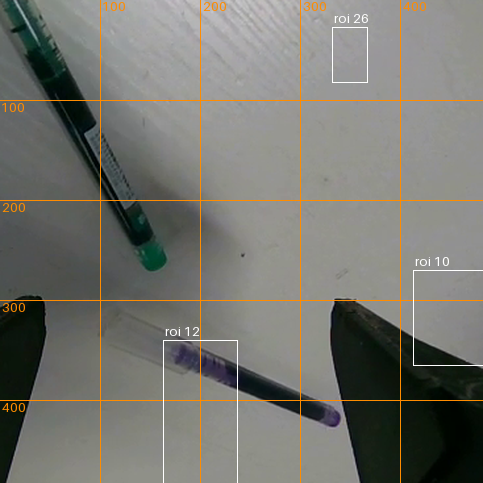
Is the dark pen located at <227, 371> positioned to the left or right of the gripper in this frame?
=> Right
